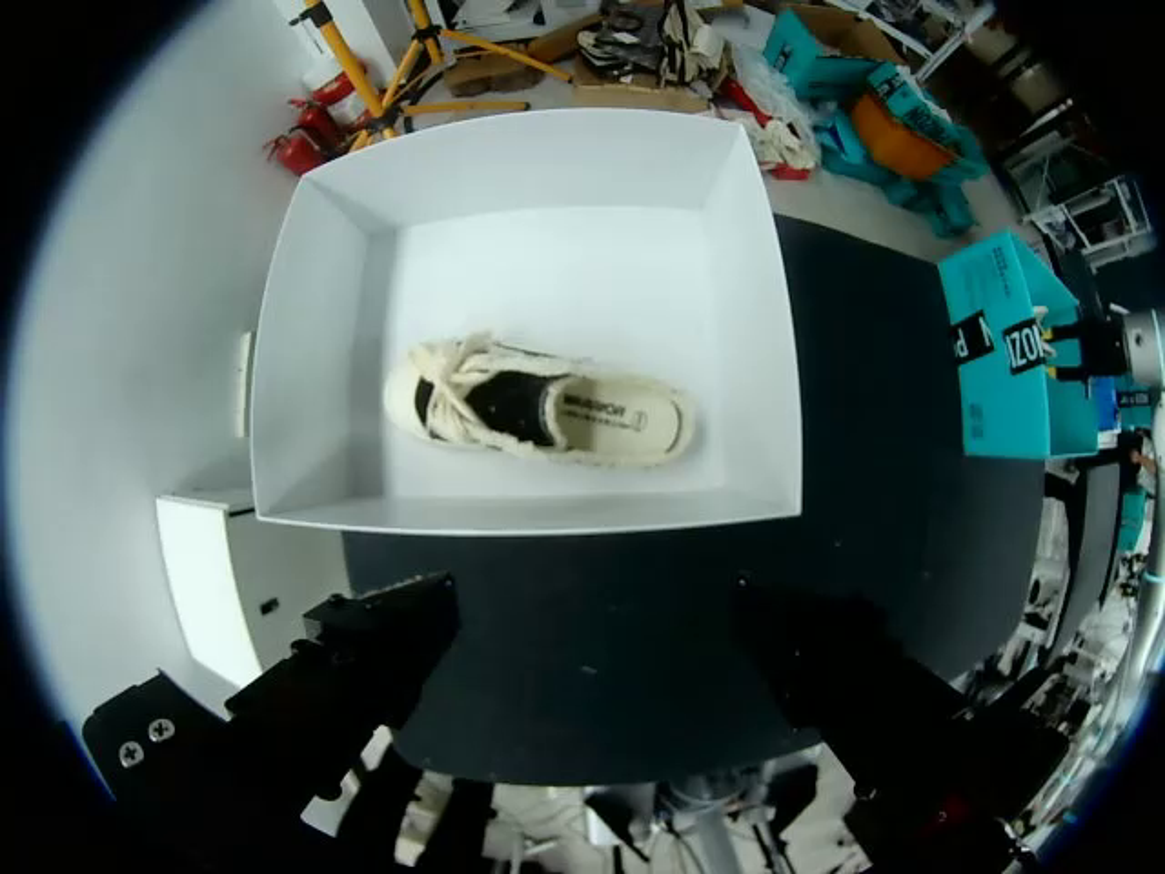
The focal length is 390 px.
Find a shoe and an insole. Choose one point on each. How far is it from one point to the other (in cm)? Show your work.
Shoe: pixel (479, 392), depth ≈ 27.6 cm
Insole: pixel (612, 417), depth ≈ 31.6 cm
Difference across the image ≈ 10.2 cm
Depth difference = 31.6 - 27.6 = 4.0 cm
Straight-line distance = √(difference across the image² + depth difference²) = √(10.2² + 4.0²) = 11.0 cm
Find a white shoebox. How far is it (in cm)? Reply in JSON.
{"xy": [605, 235], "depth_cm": 33.7}
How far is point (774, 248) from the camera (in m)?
0.205
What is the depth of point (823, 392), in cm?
34.5
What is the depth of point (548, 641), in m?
0.344
